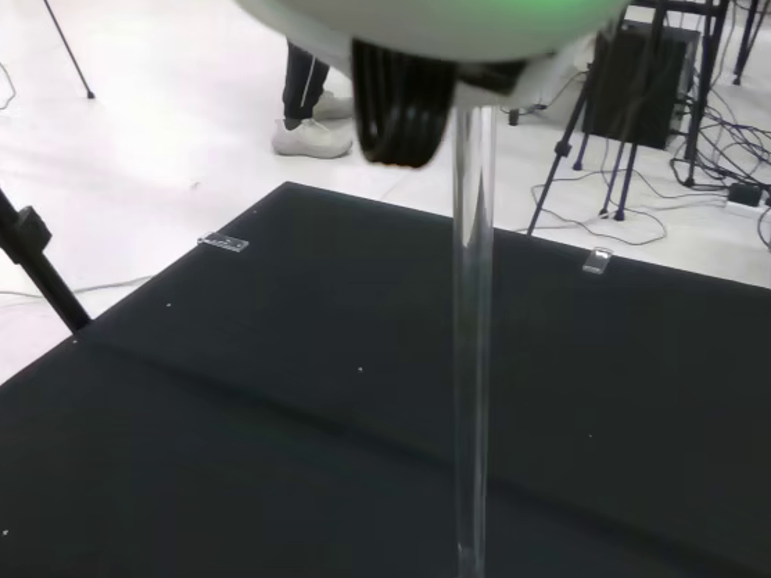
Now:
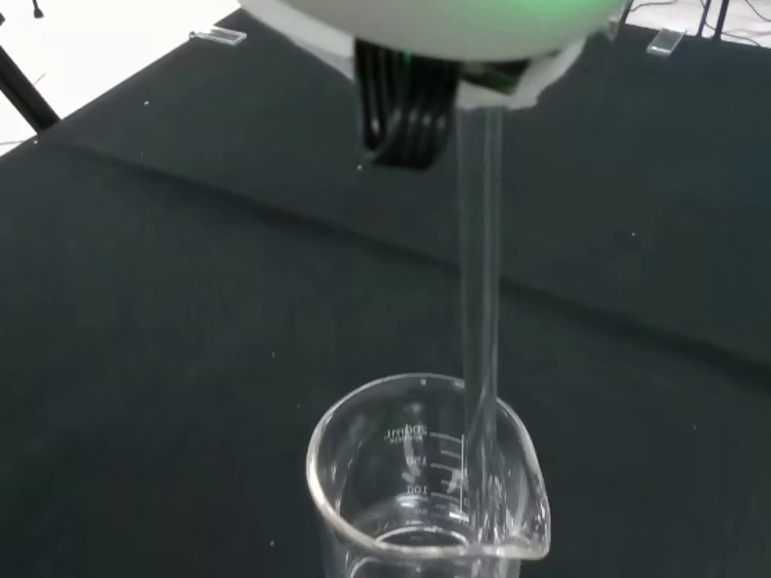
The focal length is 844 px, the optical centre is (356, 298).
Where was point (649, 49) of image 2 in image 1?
[584, 268]
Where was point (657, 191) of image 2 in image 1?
[604, 396]
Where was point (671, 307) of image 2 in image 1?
[625, 498]
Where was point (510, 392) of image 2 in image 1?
[507, 574]
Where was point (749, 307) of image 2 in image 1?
[685, 498]
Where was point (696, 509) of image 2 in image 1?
out of view
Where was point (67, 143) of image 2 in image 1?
[102, 342]
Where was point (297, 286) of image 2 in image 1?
[319, 478]
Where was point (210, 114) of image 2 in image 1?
[225, 316]
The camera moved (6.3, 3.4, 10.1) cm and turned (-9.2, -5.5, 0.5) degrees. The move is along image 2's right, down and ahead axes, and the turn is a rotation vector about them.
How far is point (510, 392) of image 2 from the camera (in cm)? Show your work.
In image 1: (507, 574)
Lens distortion: small
With the camera's turn undone = (507, 574) rotated by (9.2, 5.5, -0.5) degrees = (587, 433)
Parallax in x = 587 - 510 = 77 px
Pixels from centre = 587 - 356 = 231 px
Depth = (focal length * move right - pixels from centre * move ahead) / parallax = (844 * 6.3 - 231 * 10.1) / 77 = (5317.2 - 2333.1) / 77 = 2984.1 / 77 = 38.8 cm
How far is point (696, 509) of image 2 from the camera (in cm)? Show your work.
In image 1: out of view, so can't triangulate
Estimated depth: about 34.1 cm
